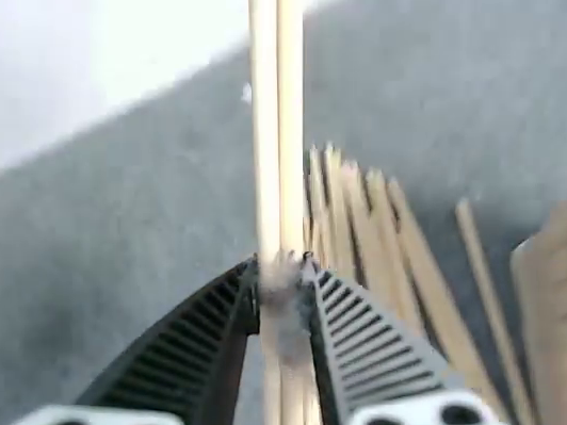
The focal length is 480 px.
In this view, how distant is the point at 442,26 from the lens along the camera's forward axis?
14.72 inches

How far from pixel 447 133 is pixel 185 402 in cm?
31.0

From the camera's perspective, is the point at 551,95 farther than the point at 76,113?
No

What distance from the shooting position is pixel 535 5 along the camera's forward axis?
360 mm

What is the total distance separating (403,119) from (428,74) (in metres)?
0.043

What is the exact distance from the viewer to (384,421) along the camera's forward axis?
0.247ft

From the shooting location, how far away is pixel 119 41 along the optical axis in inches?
14.44

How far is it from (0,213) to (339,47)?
32.1cm

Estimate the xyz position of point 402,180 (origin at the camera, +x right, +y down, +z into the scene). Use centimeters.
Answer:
(8.6, -2.3, 34.6)

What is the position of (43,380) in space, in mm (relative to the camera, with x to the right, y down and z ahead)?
(-177, 124, 365)

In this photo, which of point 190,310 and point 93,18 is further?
point 93,18

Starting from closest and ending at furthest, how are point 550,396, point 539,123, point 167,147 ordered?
point 550,396 → point 539,123 → point 167,147

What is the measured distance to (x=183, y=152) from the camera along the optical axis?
1.298 ft

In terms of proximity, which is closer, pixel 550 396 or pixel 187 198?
pixel 550 396

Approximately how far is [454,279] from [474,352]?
1.82 inches

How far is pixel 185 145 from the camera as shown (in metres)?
0.397

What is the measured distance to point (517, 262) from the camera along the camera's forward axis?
1.015 ft

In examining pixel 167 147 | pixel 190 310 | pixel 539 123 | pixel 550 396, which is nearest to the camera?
pixel 190 310

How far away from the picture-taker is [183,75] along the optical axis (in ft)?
1.358

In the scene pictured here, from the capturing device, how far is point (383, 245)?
13.15 inches

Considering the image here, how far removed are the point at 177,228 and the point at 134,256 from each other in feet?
0.129

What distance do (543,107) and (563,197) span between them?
0.225 feet

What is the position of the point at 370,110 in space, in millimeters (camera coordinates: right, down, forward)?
(67, -79, 368)
